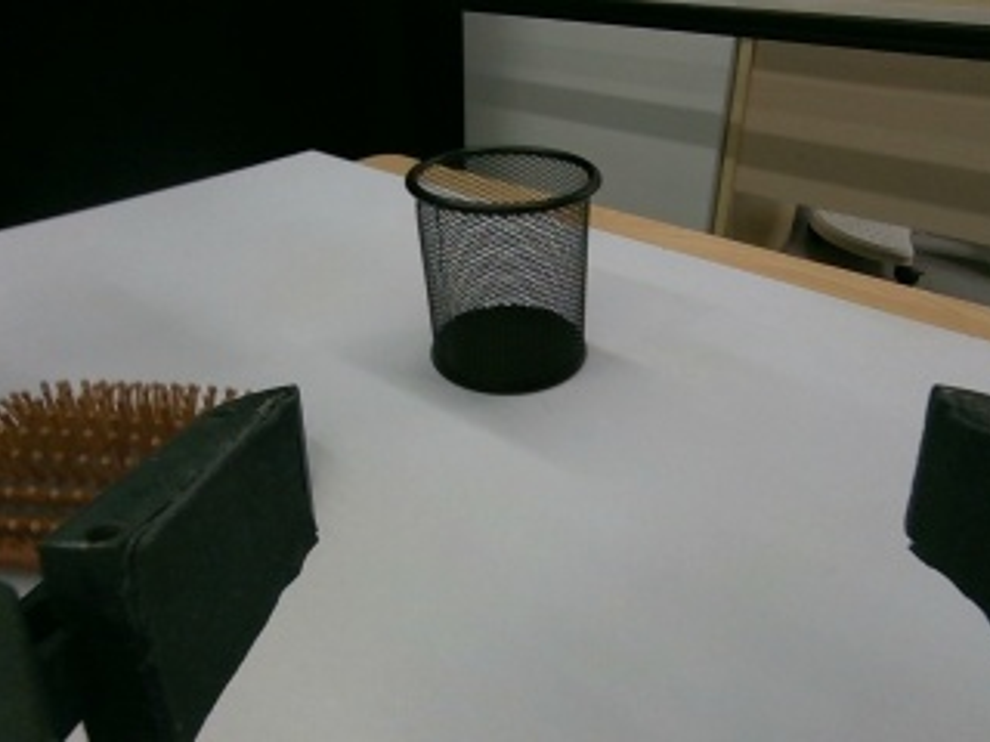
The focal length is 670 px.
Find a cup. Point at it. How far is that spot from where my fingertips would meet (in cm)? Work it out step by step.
Where the fingertips would meet: pixel (601, 409), depth ≈ 11.2 cm
Cup: pixel (505, 267), depth ≈ 29.4 cm
Forward = object depth − fingertip depth = 29.4 − 11.2 = 18.2 cm
Right of the fingertips ≈ -2.7 cm
Down from the fingertips ≈ -5.1 cm
Distance = √(forward² + right² + down²) = √(18.2² + (-2.7)² + (-5.1)²) = 19.1 cm
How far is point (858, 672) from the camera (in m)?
0.21
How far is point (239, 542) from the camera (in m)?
0.07
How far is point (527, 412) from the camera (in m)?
0.32
